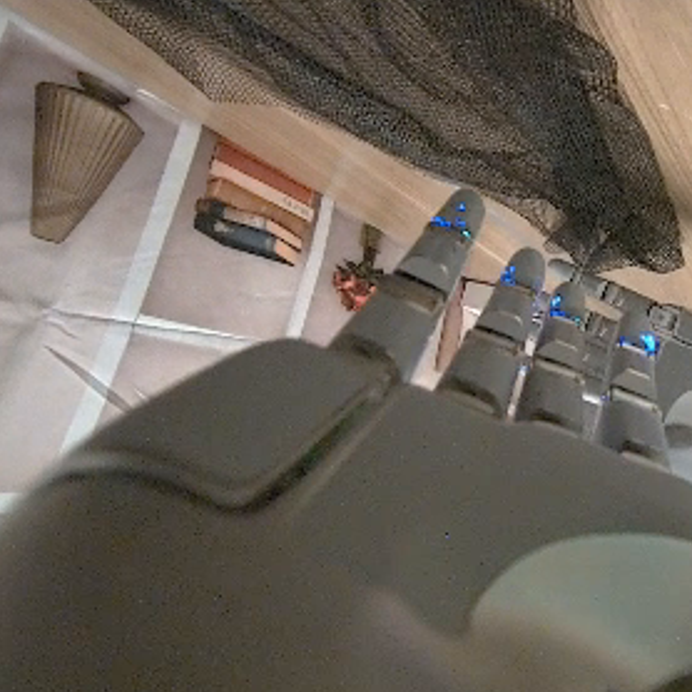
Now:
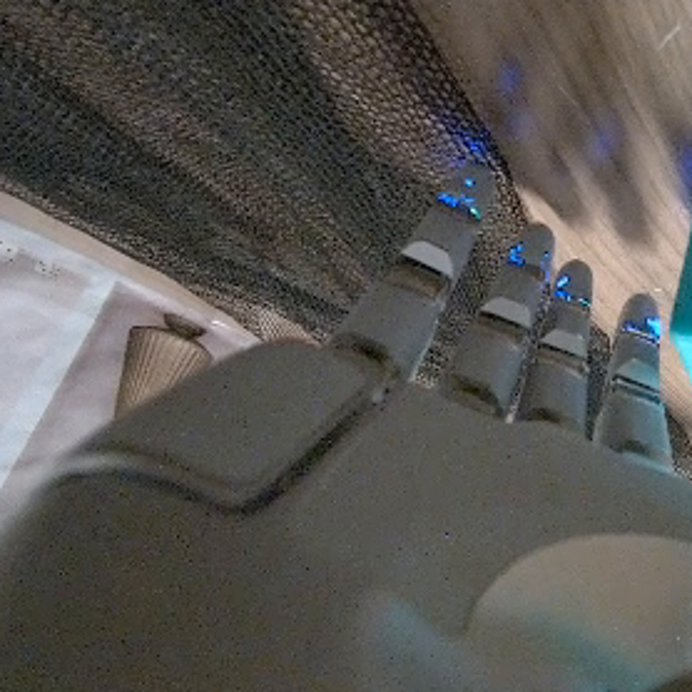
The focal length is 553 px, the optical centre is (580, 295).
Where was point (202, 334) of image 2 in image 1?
[127, 103]
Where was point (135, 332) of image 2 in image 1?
[44, 89]
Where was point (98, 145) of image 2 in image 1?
out of view
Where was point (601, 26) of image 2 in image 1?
out of view
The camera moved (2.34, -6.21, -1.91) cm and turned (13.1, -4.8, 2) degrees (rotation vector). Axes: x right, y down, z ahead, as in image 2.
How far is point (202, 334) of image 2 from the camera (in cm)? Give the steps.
Same point in image 1: (127, 103)
Lens distortion: small, but non-square pixels can throw off triangulation
Depth by eye ~ 57.0 cm
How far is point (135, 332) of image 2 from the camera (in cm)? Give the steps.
Same point in image 1: (44, 89)
Lens distortion: small, but non-square pixels can throw off triangulation
Depth by eye ~ 52.4 cm
